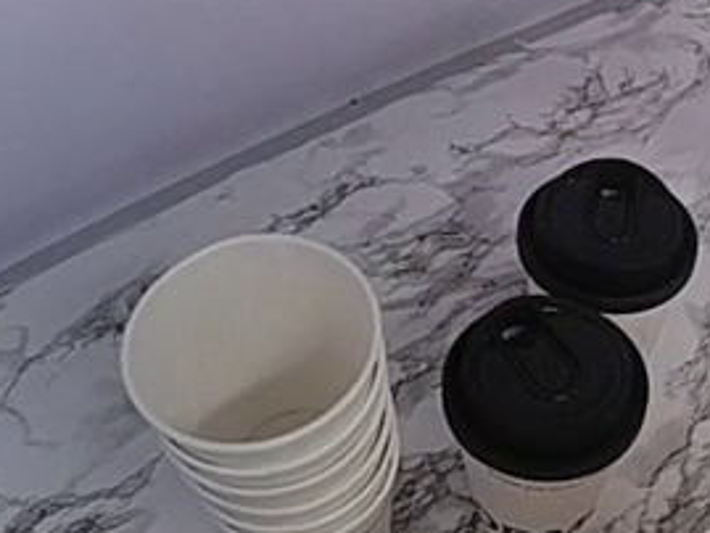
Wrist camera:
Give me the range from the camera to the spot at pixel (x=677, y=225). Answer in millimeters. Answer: The depth is 407 millimeters.
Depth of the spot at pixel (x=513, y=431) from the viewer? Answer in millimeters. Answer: I'd estimate 347 millimeters.
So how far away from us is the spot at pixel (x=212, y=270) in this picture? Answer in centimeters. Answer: 32.2 centimeters, roughly.
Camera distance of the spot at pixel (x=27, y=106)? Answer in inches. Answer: 22.3 inches, roughly.
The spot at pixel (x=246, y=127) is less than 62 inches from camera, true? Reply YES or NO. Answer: YES.
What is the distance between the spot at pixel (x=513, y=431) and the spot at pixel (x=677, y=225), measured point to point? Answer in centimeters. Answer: Close to 13.8 centimeters.
